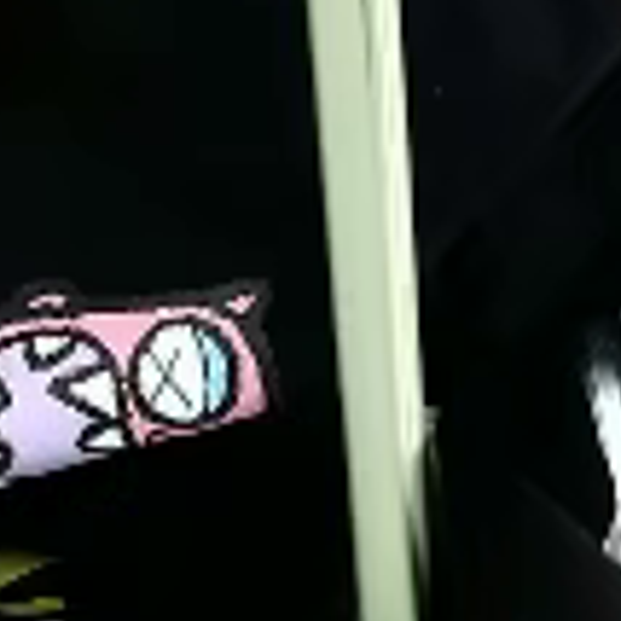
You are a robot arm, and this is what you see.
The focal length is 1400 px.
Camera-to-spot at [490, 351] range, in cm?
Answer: 36.7
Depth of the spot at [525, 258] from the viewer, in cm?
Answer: 36.7
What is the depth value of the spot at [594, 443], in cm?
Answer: 37.7
